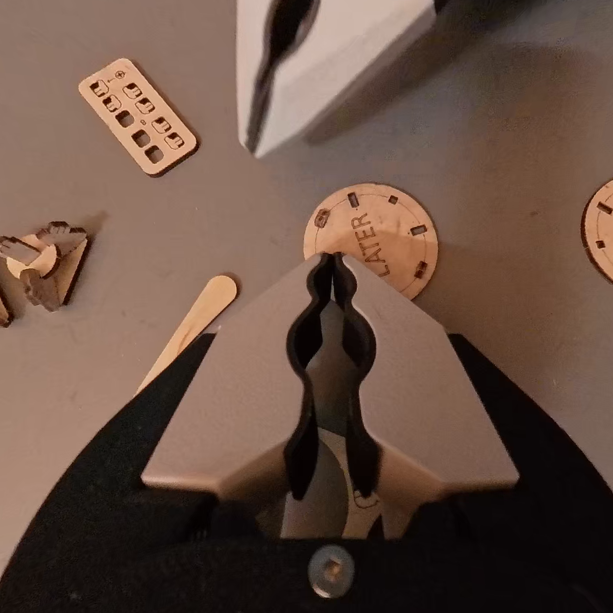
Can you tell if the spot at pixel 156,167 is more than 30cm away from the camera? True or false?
False.

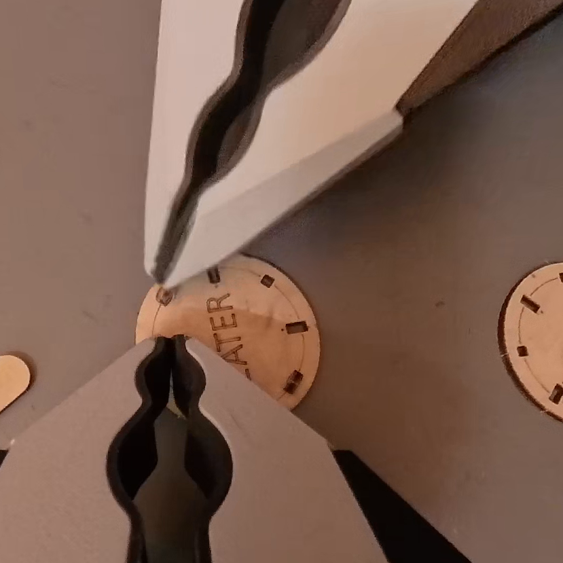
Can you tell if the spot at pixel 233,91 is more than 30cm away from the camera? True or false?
False.

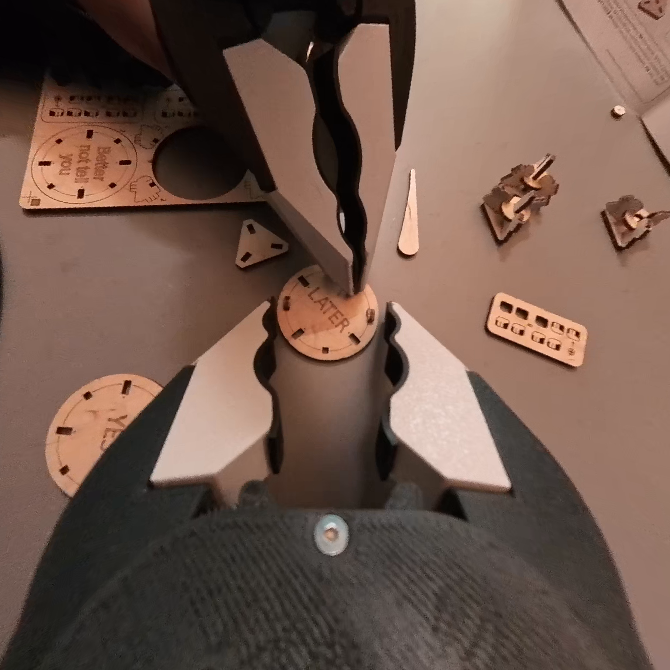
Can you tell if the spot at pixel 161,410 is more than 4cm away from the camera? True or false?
True.

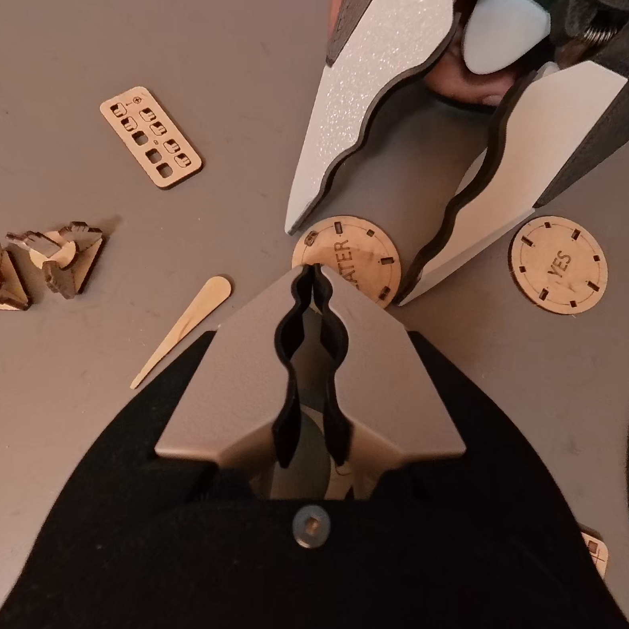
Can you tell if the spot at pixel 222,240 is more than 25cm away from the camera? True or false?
False.

